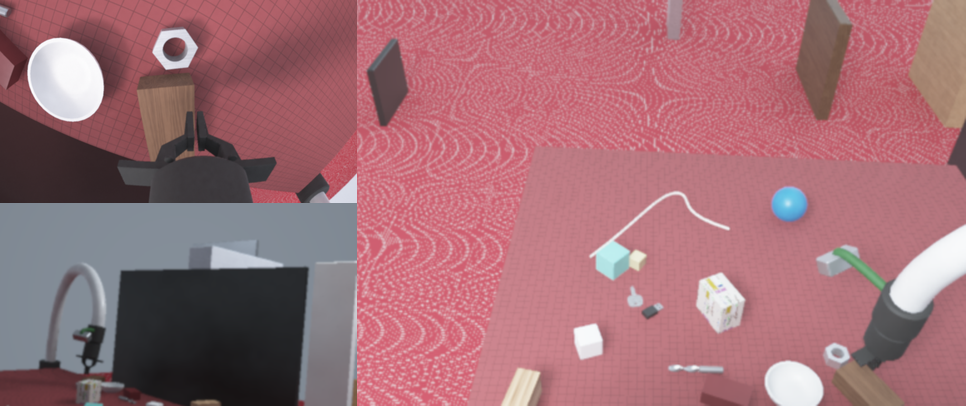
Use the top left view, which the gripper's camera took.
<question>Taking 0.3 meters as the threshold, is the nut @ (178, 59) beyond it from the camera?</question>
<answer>No</answer>
